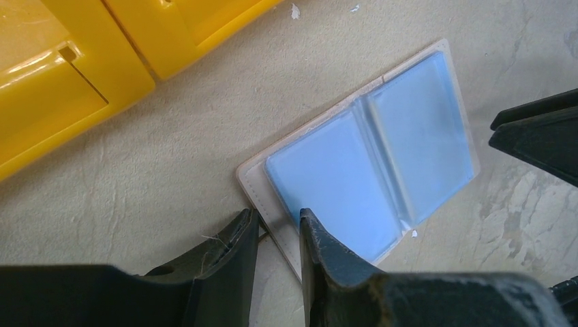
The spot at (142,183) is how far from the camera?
About 12.9 centimeters
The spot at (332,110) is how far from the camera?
About 16.3 centimeters
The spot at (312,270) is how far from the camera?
About 7.6 centimeters
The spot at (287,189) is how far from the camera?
About 15.7 centimeters
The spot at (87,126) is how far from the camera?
About 9.2 centimeters
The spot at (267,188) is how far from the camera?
About 15.4 centimeters
